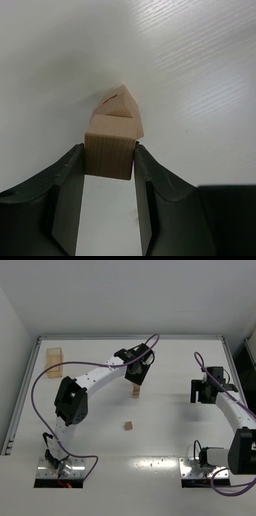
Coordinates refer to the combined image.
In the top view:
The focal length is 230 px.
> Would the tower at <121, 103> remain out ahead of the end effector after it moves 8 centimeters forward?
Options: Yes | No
No
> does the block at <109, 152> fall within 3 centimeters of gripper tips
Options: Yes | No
Yes
